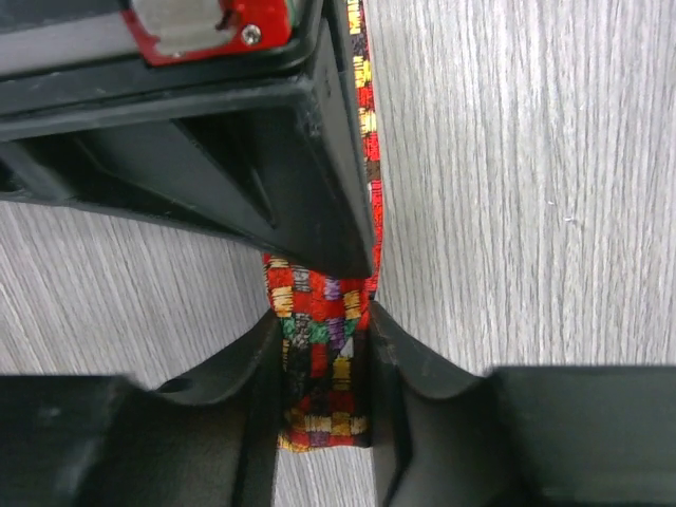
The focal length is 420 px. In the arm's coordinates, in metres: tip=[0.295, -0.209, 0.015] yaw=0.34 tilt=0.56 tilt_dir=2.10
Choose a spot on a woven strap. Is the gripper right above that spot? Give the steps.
Woven strap: pixel (322, 311)
Going straight down, the gripper lands at: (329, 306)
Offset right in the image ≈ 0.001 m
Offset up in the image ≈ 0.012 m
Image right, in the arm's axes = (cos(yaw), sin(yaw)) = (cos(0.34), sin(0.34)) = (0.943, 0.333)
Image up, in the arm's axes = (-sin(yaw), cos(yaw)) = (-0.333, 0.943)
Move = offset right · image right + offset up · image up = 0.001 · (0.943, 0.333) + 0.012 · (-0.333, 0.943) = (-0.003, 0.012) m
Target = tip + move = (0.295, -0.209) + (-0.003, 0.012) = (0.292, -0.197) m
Length of the move = √((-0.003)² + 0.012²) = 0.012 m
Lined up (within 0.02 m)? 0.012 < 0.02, so yes
